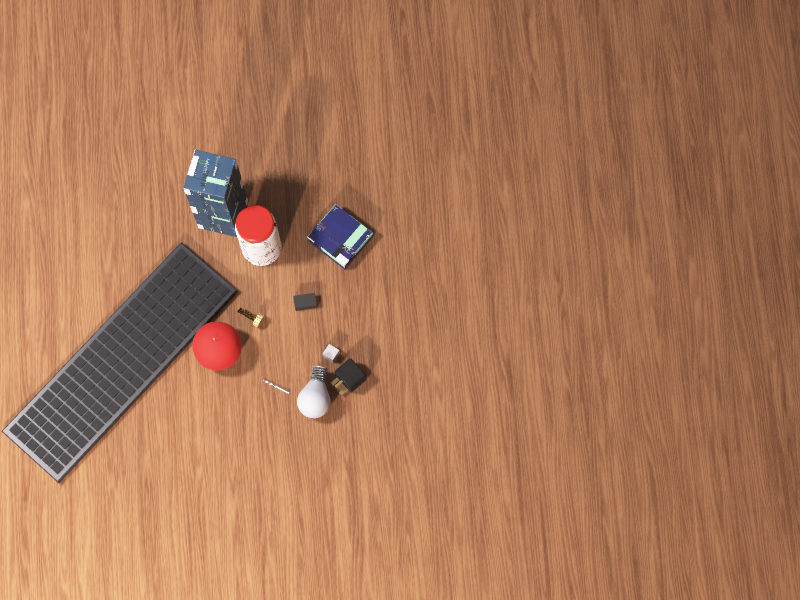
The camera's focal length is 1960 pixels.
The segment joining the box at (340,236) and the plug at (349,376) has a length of 0.25 m.
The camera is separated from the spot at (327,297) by 3.29 m.
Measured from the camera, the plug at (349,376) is 3.21 m away.
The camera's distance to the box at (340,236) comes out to 3.29 m.
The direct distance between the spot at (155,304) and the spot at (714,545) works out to 1.00 m.
